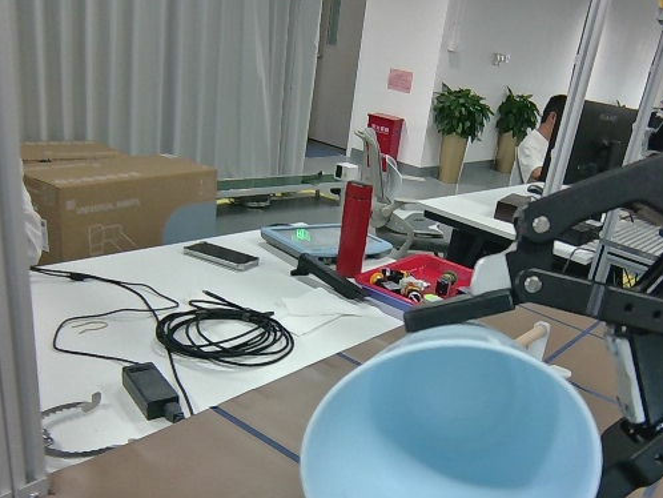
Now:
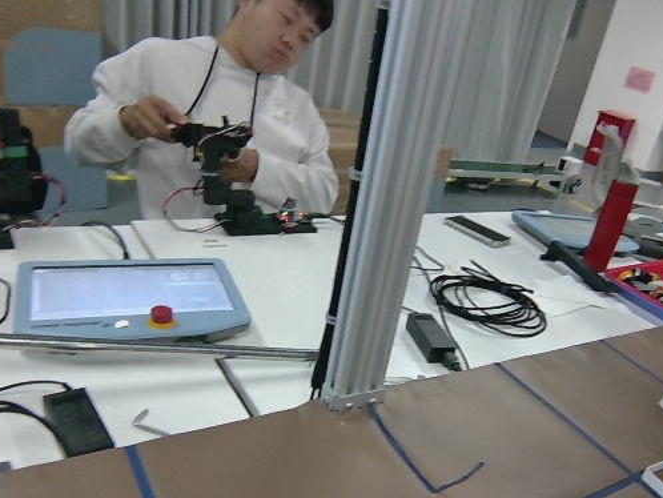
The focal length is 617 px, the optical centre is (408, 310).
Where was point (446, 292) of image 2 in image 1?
[176, 332]
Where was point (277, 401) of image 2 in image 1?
out of view
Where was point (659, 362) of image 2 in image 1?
hidden
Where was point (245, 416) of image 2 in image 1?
out of view
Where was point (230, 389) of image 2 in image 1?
out of view
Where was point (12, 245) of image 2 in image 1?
out of view
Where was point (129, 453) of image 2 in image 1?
out of view
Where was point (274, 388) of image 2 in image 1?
out of view
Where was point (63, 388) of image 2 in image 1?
out of view
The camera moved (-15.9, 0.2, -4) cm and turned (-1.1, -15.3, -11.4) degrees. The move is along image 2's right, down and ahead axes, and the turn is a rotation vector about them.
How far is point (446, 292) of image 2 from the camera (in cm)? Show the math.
Same point in image 1: (176, 332)
Lens distortion: small
Without the rotation = (176, 332) rotated by (1.1, 15.3, 11.4) degrees = (351, 291)
Disparity in x = 351 − 446 = -95 px
Pixels from centre = 351 − 408 = -57 px
Depth = (focal length × move right − pixels from centre × move ahead) ÷ disparity = (617 × (-15.9) − (-57) × (-4)) ÷ (-95) = (-9810.3 − 228) ÷ (-95) = -10038.3 ÷ (-95) = 105.7 cm
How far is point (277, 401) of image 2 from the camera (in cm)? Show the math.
Same point in image 1: out of view, so can't triangulate
Estimated depth ≈ 70.1 cm
